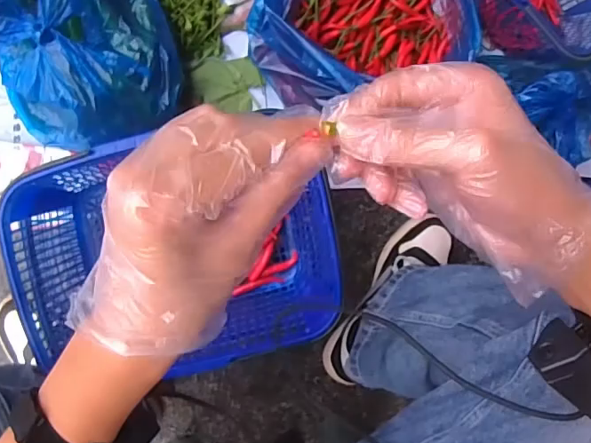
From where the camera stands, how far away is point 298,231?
0.68 m

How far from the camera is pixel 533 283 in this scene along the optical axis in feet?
0.83

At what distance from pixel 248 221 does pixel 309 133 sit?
0.05 m

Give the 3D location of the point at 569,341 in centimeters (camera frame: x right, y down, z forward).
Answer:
(14.7, 6.0, 26.2)

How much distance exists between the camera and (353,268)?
773 millimetres

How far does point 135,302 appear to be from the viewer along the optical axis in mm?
243

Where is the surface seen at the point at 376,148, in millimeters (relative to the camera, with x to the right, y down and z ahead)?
(37, -35, 255)

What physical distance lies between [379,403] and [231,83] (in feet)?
1.68

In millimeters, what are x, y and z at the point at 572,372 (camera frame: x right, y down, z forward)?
(148, 76, 257)

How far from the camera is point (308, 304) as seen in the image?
0.60m

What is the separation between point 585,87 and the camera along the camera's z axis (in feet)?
2.42

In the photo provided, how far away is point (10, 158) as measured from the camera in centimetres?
68.7

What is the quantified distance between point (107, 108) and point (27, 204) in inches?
6.15

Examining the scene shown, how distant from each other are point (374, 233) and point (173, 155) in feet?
1.92

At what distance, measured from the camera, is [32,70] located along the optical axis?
59.1 centimetres

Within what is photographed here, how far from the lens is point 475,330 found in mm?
492
